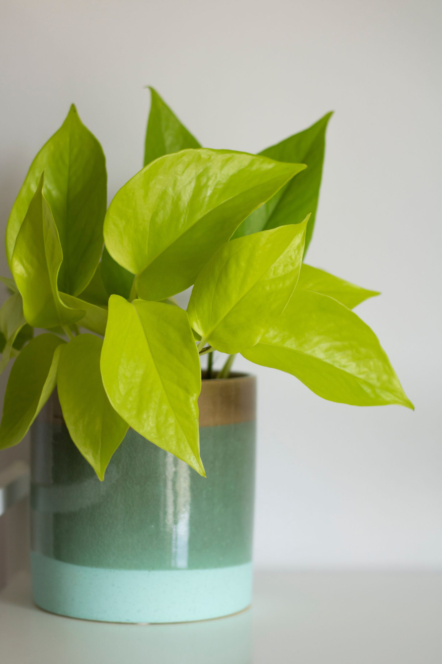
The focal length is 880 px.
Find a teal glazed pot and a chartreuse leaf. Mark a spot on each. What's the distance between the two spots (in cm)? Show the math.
Teal glazed pot: pixel (146, 519), depth: about 48.5 cm
Chartreuse leaf: pixel (185, 213), depth: about 43.6 cm
Offset in the image plane: about 16.3 cm
Depth offset = 48.5 - 43.6 = 4.9 cm
Distance = sqrt(offset in the image plane^2 + depth offset^2) = sqrt(16.3^2 + 4.9^2) = 17.0 cm
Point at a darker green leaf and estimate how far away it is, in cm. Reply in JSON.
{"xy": [297, 187], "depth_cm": 52.6}
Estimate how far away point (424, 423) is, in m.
0.62
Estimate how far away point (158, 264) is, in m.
0.45
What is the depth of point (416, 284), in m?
0.62
